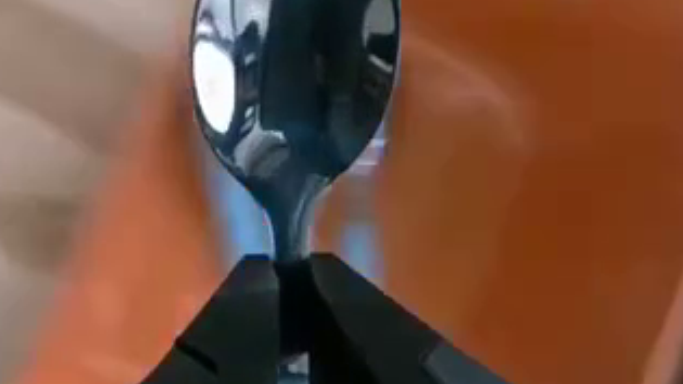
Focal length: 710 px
### Any idea how far the orange bin at pixel (536,146) is from the spoon at pixel (291,48)?
Around 16.6 centimeters.

### The spot at (87,274) — depth?
Around 17.1 centimeters.

### Need depth of the orange bin at pixel (536,146) from the camera.
Around 25.4 centimeters.

### i need the depth for the spot at (50,59)
Around 21.2 centimeters.

### Determine the distance from the spot at (87,274) to the spot at (593,241).
Around 14.4 centimeters.

### Measure the straight-line distance from the spot at (263,66) to the spot at (577,378).
Around 13.7 centimeters.

### Depth of the spoon at pixel (291,48) from the viewer?
Around 10.5 centimeters.

### How far does the camera sit from the spot at (577,378)?
Around 19.9 centimeters.

